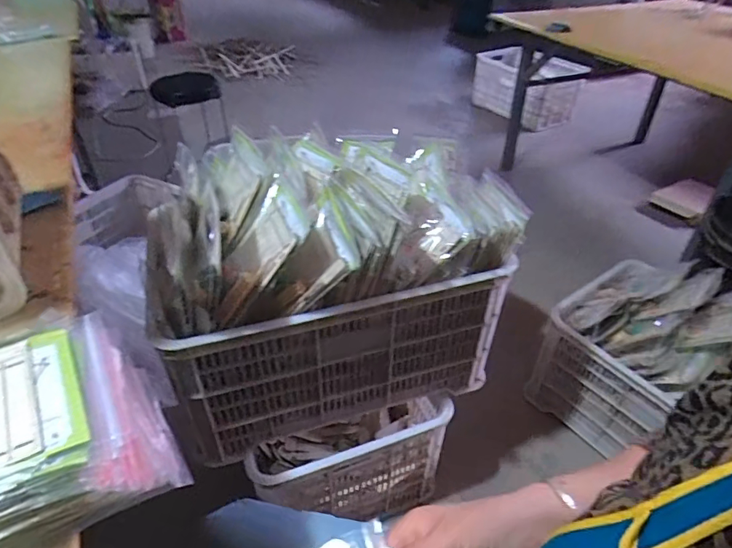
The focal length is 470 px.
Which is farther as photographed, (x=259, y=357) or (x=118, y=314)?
(x=118, y=314)

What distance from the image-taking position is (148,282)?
0.682 meters

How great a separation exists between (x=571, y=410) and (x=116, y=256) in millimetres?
1259

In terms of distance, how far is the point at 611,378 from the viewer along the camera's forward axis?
42.82 inches

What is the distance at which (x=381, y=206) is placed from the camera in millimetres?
679

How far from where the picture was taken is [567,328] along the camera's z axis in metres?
1.141

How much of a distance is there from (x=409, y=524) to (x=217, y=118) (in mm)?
2221

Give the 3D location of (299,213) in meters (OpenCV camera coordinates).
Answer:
(-0.096, -0.087, 0.669)

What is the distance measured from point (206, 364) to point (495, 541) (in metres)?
0.476

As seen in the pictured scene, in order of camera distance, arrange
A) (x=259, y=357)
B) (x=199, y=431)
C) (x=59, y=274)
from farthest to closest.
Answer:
(x=199, y=431) → (x=259, y=357) → (x=59, y=274)

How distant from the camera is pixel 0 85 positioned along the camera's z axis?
1.473 m

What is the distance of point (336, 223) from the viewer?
671 millimetres

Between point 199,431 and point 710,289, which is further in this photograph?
point 710,289

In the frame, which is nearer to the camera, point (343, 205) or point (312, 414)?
point (343, 205)

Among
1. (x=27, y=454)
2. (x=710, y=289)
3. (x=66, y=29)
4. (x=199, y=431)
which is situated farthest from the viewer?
(x=66, y=29)

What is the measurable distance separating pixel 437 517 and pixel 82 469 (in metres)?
0.278

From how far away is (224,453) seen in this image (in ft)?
2.708

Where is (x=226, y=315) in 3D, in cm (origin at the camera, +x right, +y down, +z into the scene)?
(-20.1, 6.0, 67.5)

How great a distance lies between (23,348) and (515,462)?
114.3cm

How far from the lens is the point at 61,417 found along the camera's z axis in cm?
35.1

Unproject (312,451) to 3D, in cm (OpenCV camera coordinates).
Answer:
(-12.8, 42.3, 111.4)

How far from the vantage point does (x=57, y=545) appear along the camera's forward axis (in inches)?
13.79

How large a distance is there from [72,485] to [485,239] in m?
0.617
